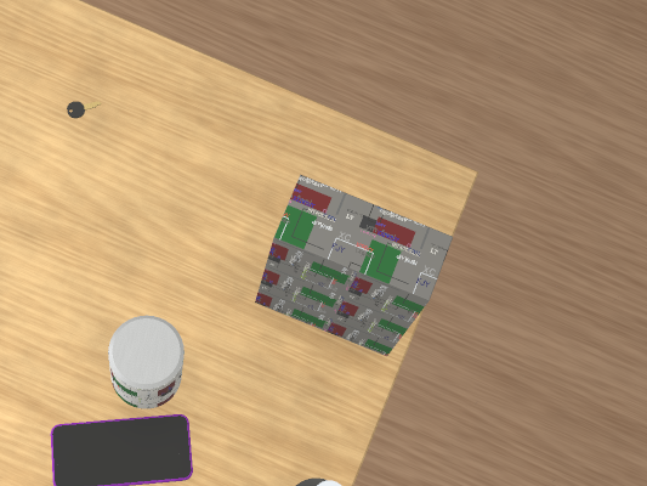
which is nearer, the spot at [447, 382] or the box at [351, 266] the box at [351, 266]
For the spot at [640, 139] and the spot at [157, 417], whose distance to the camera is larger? the spot at [640, 139]
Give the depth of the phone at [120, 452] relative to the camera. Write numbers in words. one hundred thirty-six centimetres
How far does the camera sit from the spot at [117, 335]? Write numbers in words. one hundred thirty centimetres
